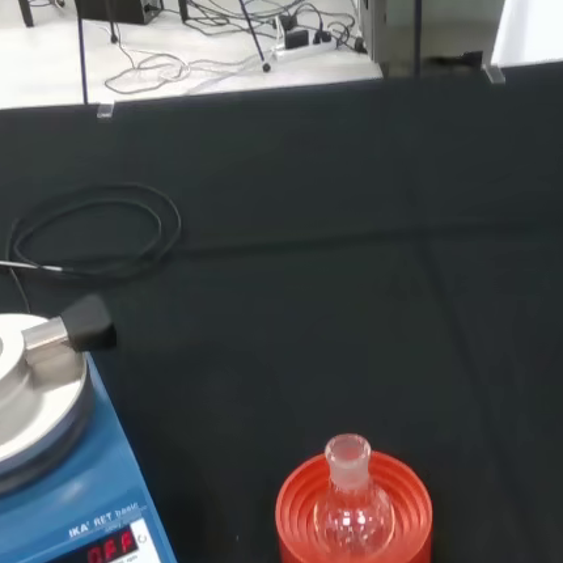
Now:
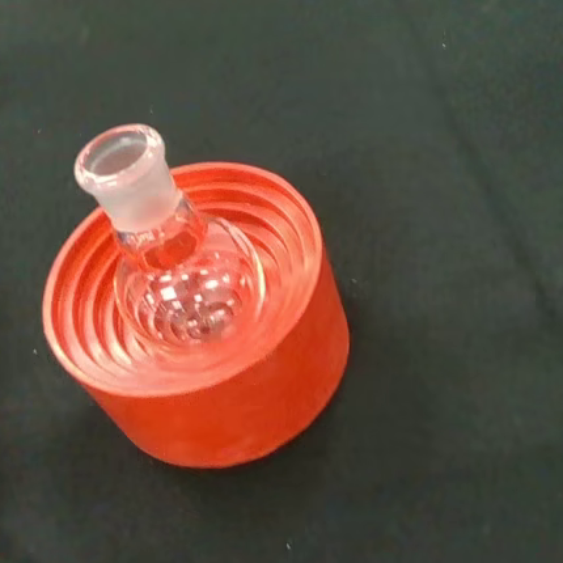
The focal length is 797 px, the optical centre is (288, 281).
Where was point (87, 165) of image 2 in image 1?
[333, 453]
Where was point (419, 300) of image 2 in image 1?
[470, 553]
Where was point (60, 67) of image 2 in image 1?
[253, 354]
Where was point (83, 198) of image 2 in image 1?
[267, 445]
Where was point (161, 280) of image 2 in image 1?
[344, 514]
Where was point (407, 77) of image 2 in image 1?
[470, 412]
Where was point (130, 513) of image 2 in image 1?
out of view
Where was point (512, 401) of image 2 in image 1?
out of view
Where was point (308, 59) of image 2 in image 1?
[410, 386]
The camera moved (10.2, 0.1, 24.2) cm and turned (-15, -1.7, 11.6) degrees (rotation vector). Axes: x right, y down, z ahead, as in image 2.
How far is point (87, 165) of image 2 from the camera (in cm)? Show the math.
Match in image 1: (333, 453)
Lens distortion: small
Without the rotation = (333, 453) rotated by (15, 1.7, -11.6) degrees = (368, 229)
Shift in x = 368 - 87 = 281 px
Pixels from centre = 368 - 288 = 80 px
Depth = (focal length * move right - pixels from centre * move ahead) / shift = (797 * 10.2 - 80 * 24.2) / 281 = (8129.4 - 1936) / 281 = 6193.4 / 281 = 22.0 cm
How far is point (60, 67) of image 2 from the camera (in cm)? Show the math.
Match in image 1: (253, 354)
Lens distortion: small
Without the rotation = (253, 354) rotated by (15, 1.7, -11.6) degrees = (271, 149)
Shift in x = 271 - 60 = 211 px
Pixels from centre = 271 - 288 = -17 px
Depth = (focal length * move right - pixels from centre * move ahead) / shift = (797 * 10.2 - (-17) * 24.2) / 211 = (8129.4 - (-411.4)) / 211 = 8540.8 / 211 = 40.5 cm
